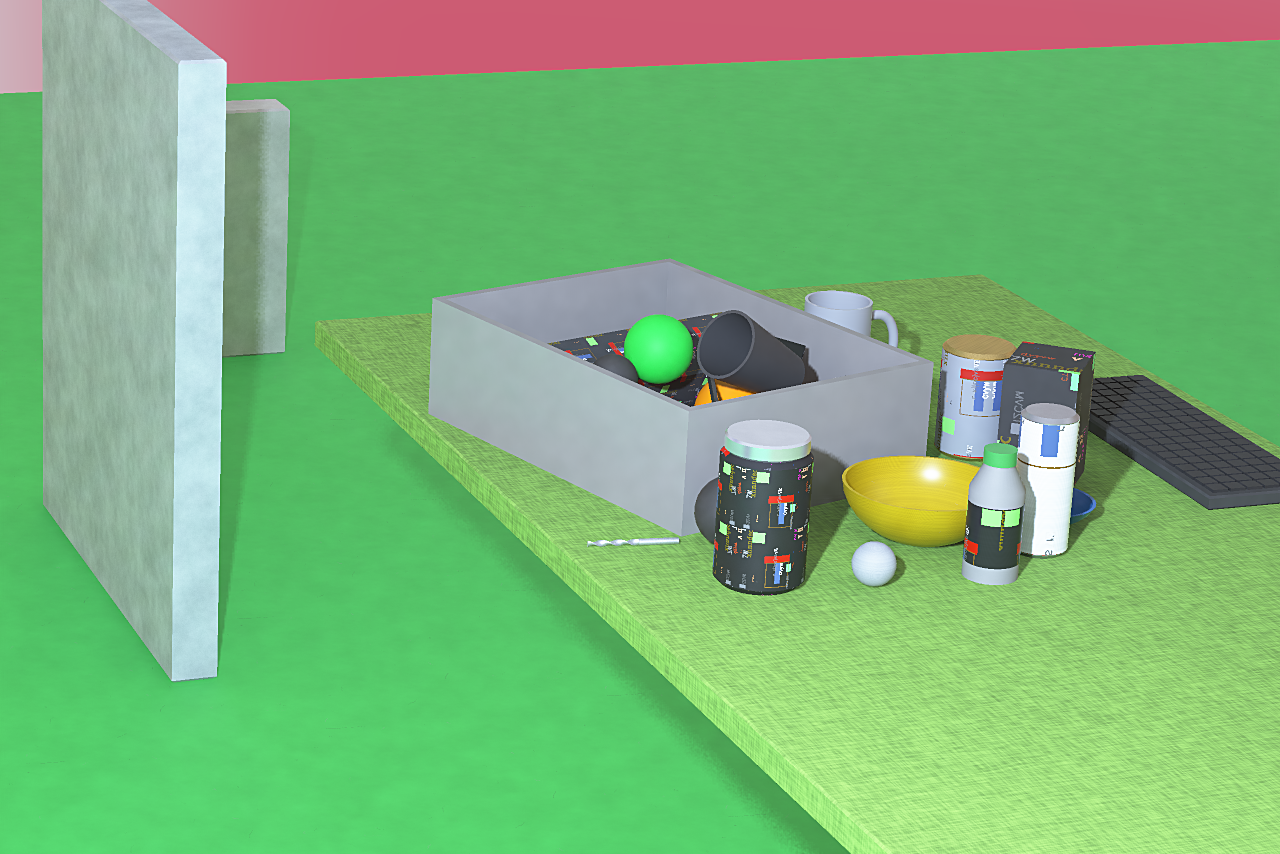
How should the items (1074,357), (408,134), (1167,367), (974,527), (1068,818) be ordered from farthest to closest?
(408,134) → (1167,367) → (1074,357) → (974,527) → (1068,818)

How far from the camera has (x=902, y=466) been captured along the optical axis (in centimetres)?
325.2

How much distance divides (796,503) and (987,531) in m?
0.184

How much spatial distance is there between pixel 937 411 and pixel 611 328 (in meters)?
0.361

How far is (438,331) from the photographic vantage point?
341.7 cm

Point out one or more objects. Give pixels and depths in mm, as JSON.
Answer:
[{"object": "jar", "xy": [763, 507], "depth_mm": 3000}, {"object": "keyboard", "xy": [1182, 444], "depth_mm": 3435}]

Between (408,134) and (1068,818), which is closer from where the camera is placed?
(1068,818)

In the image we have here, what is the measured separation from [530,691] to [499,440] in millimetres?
1264

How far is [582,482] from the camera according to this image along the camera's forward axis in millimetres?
3268

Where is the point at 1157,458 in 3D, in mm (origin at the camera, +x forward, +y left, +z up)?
(3399, -506, -31)

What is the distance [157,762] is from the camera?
430.9 cm

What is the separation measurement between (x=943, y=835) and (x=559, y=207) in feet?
14.439

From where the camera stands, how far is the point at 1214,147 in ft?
25.212

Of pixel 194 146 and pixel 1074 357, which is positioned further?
pixel 194 146

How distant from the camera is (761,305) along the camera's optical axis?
347.7cm

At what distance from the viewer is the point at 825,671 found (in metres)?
2.876

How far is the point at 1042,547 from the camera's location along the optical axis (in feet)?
10.328

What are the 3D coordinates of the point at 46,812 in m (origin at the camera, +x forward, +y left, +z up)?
(4.156, 0.709, -0.461)
